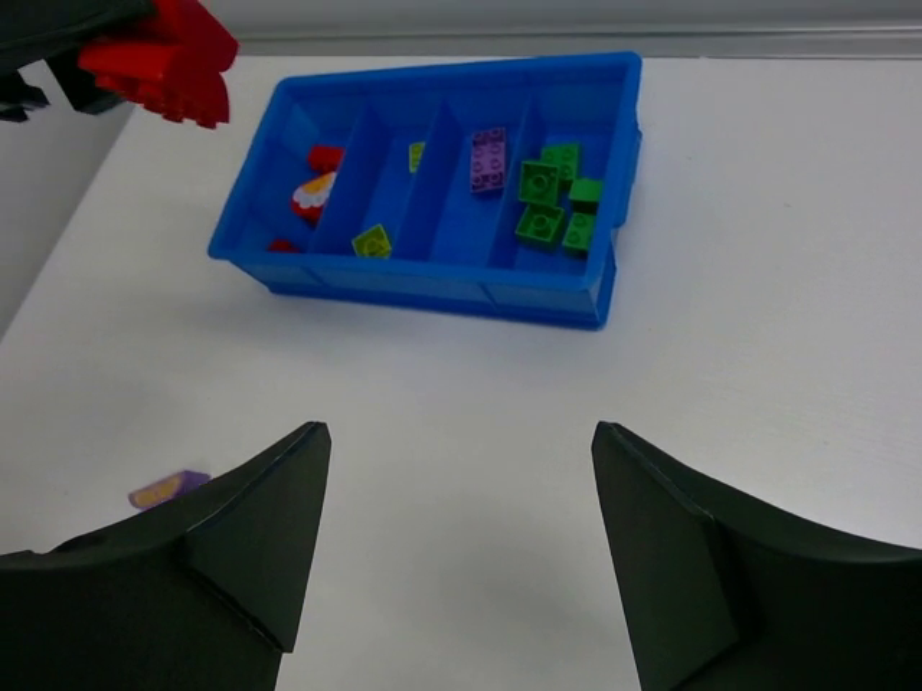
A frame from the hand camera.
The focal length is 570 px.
Horizontal side of the purple brick @ (487, 144) where the fingertips appear: left
Relative to the purple brick @ (487, 144), the blue tray @ (455, 107) is, in the camera's directions, 2.9 cm to the left, 3.5 cm up and 0.1 cm forward.
Increasing the gripper's distance from the green brick @ (539, 186) requires a lateral move to the left.
